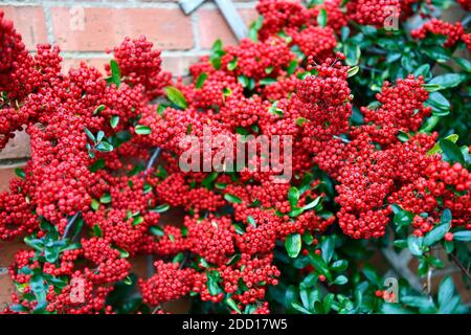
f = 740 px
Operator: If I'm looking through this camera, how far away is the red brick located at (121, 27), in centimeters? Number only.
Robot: 111.9
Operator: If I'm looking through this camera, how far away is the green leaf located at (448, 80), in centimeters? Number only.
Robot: 110.7
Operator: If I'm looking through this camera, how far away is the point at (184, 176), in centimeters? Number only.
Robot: 110.6
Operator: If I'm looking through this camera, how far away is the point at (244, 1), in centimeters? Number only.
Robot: 119.1
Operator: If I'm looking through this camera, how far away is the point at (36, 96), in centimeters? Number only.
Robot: 99.9
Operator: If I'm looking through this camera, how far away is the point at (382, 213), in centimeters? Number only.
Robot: 98.7
